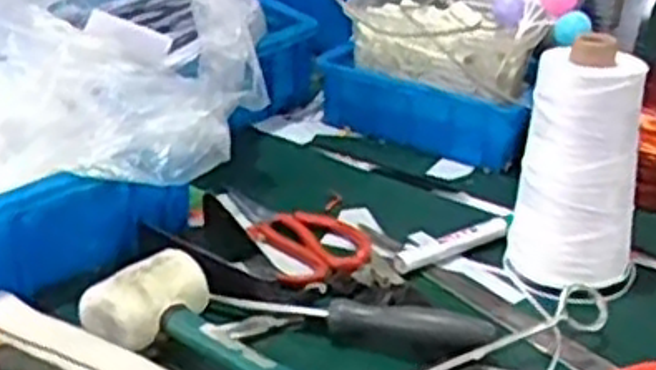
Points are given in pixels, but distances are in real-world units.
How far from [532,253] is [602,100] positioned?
0.127 metres

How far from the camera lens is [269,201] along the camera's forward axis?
0.792m

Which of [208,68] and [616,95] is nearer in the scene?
[616,95]

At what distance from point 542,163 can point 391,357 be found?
0.168 m

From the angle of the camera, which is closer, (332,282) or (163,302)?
(163,302)

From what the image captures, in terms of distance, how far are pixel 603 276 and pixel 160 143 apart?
1.038 feet

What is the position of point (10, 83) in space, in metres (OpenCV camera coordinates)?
(-0.211, -0.067, 0.667)

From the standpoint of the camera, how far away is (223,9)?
0.740m

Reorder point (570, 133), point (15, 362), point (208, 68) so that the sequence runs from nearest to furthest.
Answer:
point (15, 362)
point (570, 133)
point (208, 68)

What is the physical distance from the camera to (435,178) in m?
0.801

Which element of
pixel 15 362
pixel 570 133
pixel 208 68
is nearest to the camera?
pixel 15 362

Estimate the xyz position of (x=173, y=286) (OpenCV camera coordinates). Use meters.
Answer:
(-0.094, 0.062, 0.600)

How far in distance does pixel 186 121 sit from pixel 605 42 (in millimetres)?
275

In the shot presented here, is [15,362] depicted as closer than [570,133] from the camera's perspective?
Yes

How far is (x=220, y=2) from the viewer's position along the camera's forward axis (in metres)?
0.734

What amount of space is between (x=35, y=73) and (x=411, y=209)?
1.003 feet

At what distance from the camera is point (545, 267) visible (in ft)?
2.238

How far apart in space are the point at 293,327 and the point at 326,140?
0.880 feet

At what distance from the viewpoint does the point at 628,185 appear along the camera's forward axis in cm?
63.9

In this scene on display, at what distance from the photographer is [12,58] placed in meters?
0.681

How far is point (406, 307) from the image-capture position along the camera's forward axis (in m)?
0.615

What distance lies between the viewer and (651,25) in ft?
3.962

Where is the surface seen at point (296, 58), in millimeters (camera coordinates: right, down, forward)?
(-27, -110, 856)
